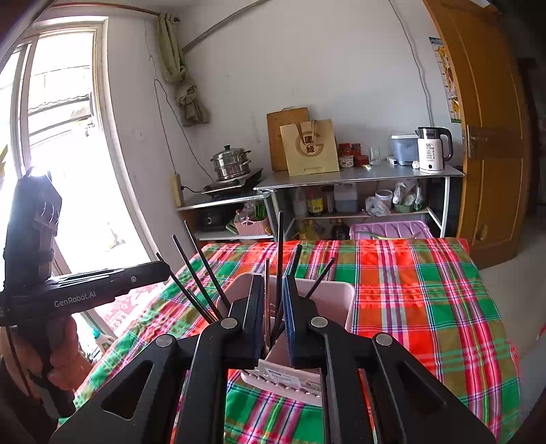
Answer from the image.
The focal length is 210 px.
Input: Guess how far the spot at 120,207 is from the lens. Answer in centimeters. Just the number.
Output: 116.6
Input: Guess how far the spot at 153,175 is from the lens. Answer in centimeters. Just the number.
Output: 122.2
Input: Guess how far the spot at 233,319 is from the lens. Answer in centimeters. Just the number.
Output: 7.7
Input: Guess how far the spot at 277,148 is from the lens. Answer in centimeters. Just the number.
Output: 144.3
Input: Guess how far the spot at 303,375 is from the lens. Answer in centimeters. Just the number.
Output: 16.1
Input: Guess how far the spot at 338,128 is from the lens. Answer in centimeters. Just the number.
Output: 128.1
